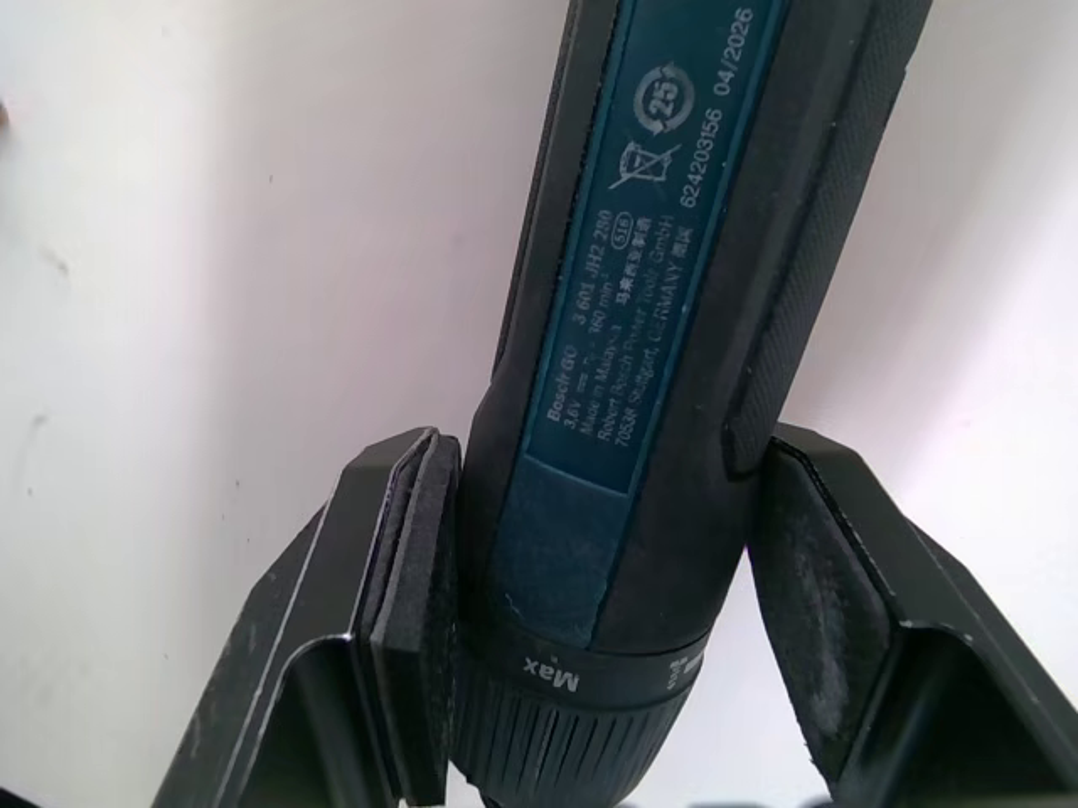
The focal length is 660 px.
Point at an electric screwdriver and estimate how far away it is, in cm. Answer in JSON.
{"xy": [713, 133], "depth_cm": 6.2}
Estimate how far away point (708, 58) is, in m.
0.06
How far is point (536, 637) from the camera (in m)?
0.08
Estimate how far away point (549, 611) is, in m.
0.08
